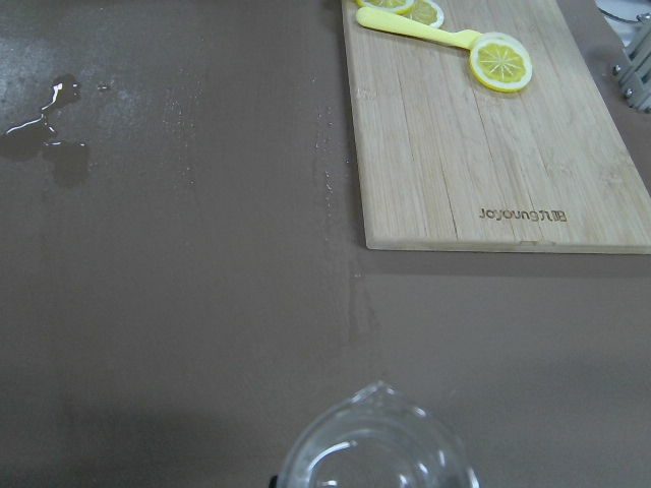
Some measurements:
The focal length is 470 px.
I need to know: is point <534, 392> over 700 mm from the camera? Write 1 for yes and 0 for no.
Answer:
0
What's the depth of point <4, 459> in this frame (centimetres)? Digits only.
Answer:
24.9
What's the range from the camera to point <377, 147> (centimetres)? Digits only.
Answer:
37.4
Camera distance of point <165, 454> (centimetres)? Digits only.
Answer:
26.0
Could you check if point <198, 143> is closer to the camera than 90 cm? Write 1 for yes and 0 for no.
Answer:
1
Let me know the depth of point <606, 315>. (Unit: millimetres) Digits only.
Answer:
343
